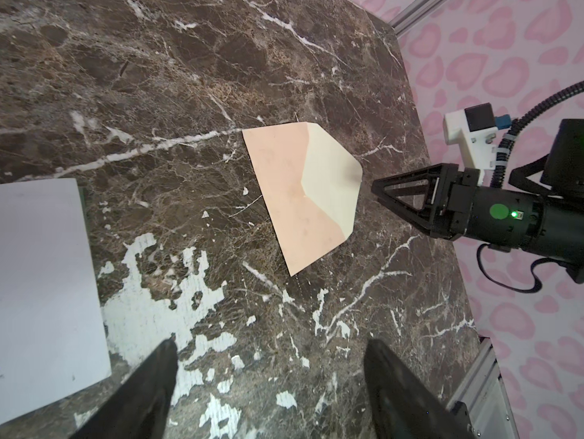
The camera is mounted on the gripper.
The sideways correction needed to align the end effector with the letter @ (x=289, y=196) is 2.7 centimeters to the right.
The axial distance from the jaws to the letter @ (x=289, y=196) is 22.2 centimeters.
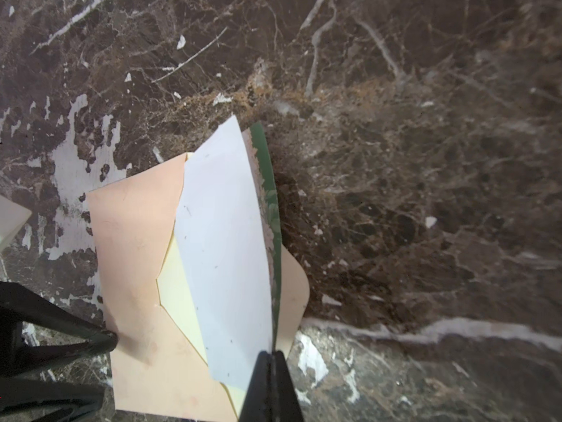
The sideways correction needed to align the end effector with the peach paper envelope @ (x=134, y=250) is 9.8 centimeters to the left.
The axial distance from the jaws to the peach paper envelope @ (x=134, y=250) is 8.6 centimeters.
